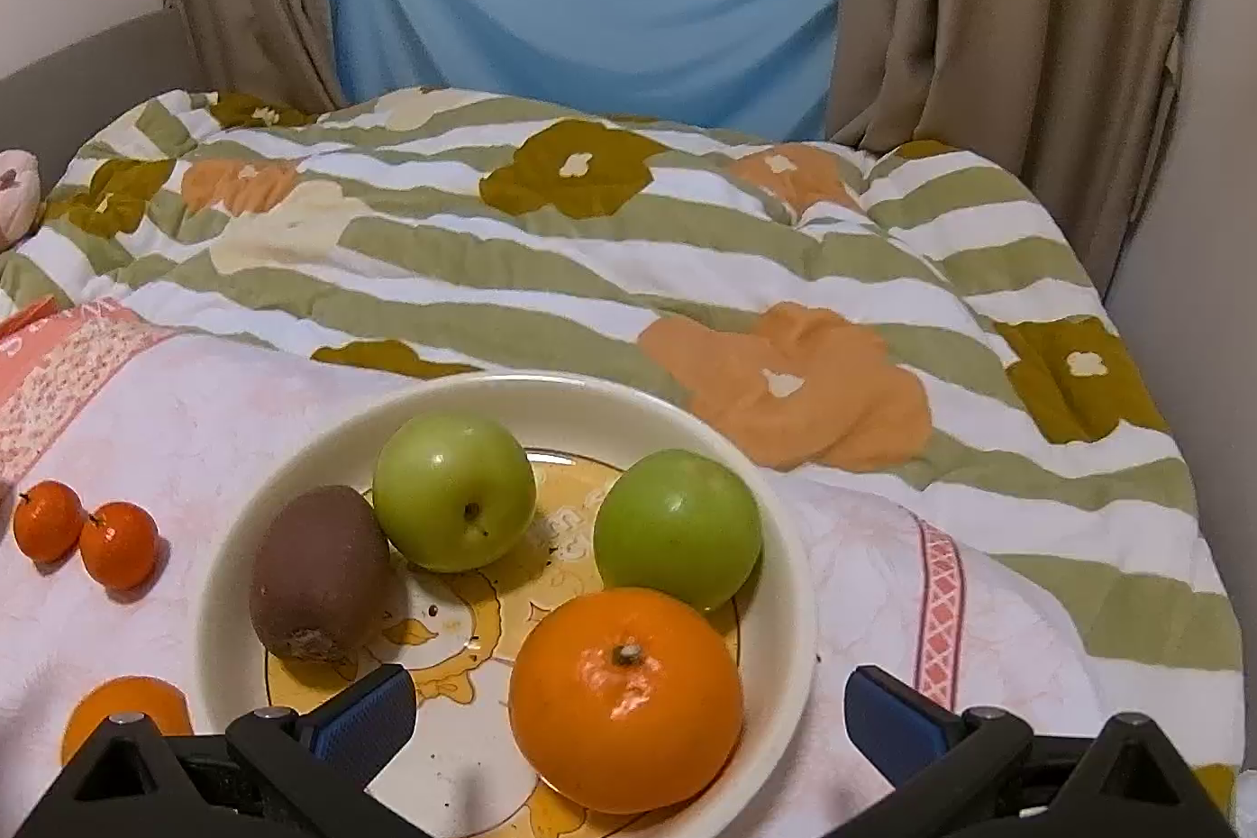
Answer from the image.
How much is the distance from the lower-centre bowl at (461, 777) to the orange at (626, 704), in cm?
6.6 centimetres.
the orange at (626, 704) how wide
Use cm.
5.8 centimetres.
depth of the lower-centre bowl at (461, 777)
Use cm.
18.2 centimetres.
